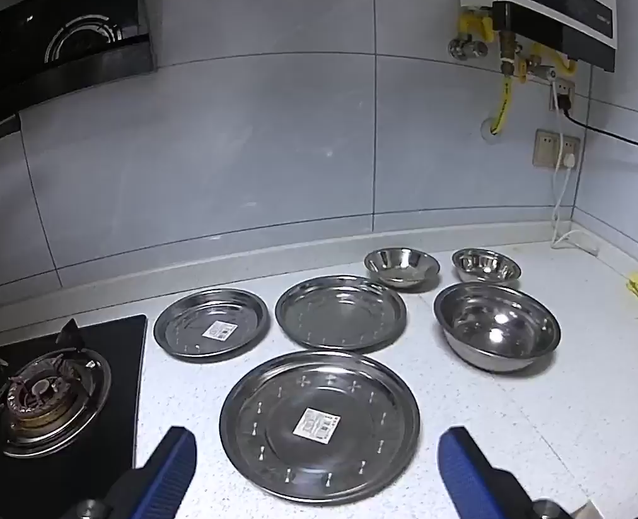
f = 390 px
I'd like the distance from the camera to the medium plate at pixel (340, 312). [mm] 580 millimetres
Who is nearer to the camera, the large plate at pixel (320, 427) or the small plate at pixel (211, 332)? The large plate
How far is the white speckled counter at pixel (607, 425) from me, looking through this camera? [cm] 34.3 centimetres
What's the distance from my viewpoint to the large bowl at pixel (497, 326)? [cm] 52.2 centimetres
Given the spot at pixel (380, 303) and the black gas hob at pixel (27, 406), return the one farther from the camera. The spot at pixel (380, 303)
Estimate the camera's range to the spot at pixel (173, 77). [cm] 51.6 centimetres
